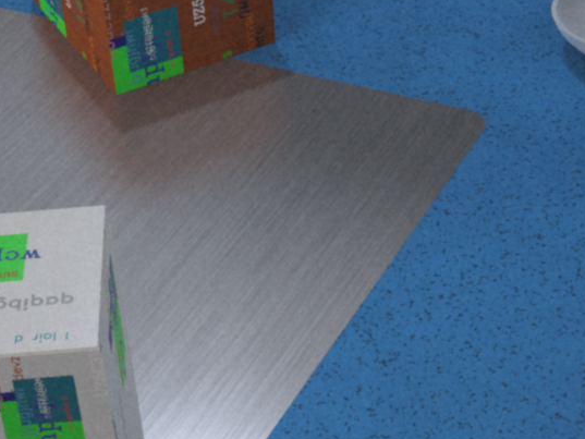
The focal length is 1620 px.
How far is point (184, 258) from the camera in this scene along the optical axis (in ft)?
2.906

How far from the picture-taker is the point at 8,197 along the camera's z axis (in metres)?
0.940

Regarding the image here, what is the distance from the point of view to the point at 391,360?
81.2 cm

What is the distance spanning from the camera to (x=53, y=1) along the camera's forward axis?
3.535 feet

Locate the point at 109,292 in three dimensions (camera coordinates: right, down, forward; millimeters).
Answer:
(-61, 24, 536)

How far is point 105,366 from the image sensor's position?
1.653 ft

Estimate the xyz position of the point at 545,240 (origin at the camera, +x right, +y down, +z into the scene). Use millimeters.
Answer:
(137, 11, 882)

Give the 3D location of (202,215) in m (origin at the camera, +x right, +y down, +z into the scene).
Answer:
(-0.051, -0.002, 0.916)

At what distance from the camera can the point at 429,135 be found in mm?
966

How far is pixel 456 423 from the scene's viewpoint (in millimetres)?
775

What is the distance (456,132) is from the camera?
967mm

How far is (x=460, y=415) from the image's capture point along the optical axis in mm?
779
